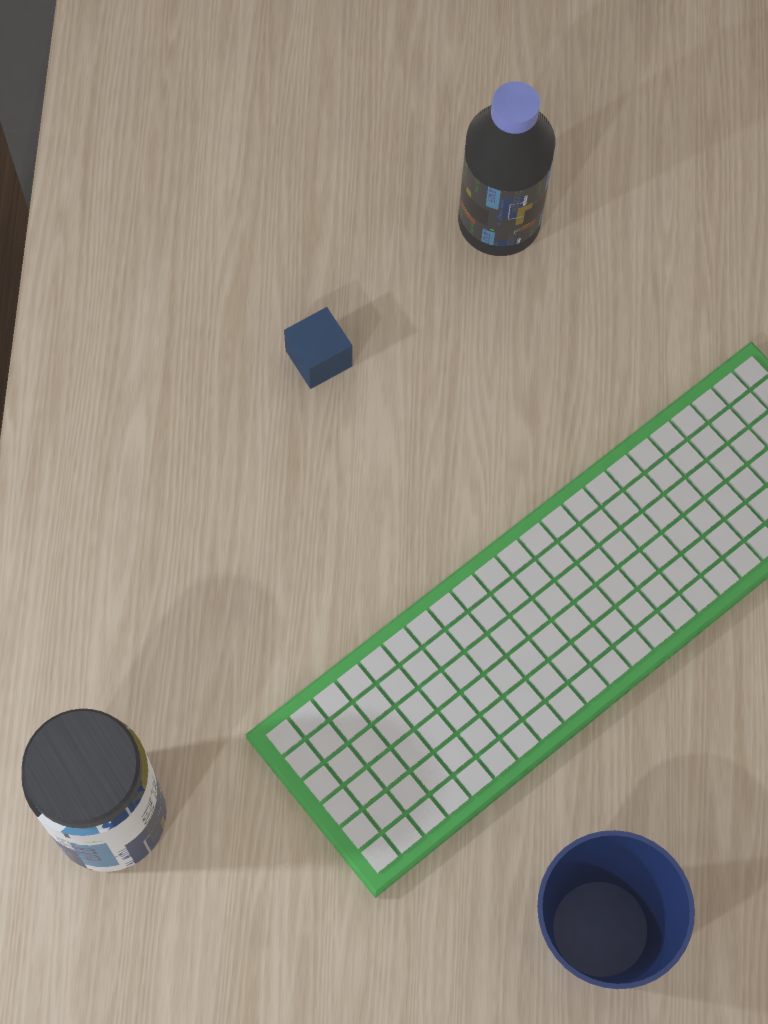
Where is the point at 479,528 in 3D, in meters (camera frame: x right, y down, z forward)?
(0.063, 0.011, 1.314)

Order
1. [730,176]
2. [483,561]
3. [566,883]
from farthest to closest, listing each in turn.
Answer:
[730,176], [483,561], [566,883]

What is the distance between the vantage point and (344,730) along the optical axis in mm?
1249

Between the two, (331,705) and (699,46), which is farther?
(699,46)

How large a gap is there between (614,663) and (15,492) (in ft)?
1.342

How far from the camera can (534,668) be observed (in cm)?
126.6

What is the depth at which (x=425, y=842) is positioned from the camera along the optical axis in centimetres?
122.8

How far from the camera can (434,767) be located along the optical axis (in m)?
1.241

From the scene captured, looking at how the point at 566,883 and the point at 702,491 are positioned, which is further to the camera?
the point at 702,491

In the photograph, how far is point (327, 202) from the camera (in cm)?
139.6

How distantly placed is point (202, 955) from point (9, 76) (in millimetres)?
1379

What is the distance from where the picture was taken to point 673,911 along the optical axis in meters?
1.174

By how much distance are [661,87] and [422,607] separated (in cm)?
43.4

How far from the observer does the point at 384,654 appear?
1.266 m

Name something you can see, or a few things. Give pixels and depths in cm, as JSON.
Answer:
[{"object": "cup", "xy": [616, 909], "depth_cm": 122.5}, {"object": "keyboard", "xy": [534, 633], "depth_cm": 127.5}]

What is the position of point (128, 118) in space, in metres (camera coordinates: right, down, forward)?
(-0.182, -0.280, 1.418)

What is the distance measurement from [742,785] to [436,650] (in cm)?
21.1

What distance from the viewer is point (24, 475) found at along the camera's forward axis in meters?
1.323
